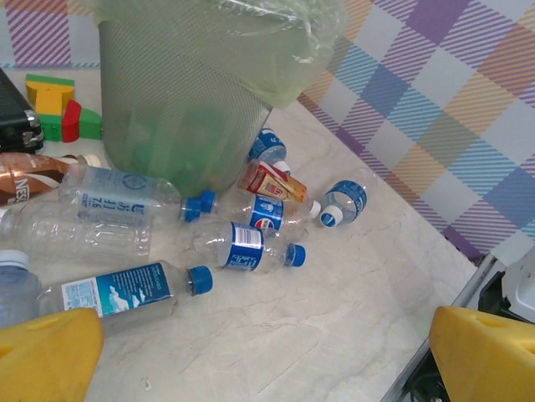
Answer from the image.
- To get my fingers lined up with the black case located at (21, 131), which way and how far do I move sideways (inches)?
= 12 left
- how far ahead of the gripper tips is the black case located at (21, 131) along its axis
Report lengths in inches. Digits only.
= 13
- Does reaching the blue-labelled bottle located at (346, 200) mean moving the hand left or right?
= right
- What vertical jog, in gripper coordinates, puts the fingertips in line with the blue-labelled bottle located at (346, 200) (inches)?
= 6 down
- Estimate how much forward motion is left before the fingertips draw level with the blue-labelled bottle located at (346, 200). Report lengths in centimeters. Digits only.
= 40
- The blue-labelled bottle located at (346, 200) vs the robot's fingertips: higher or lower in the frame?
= higher
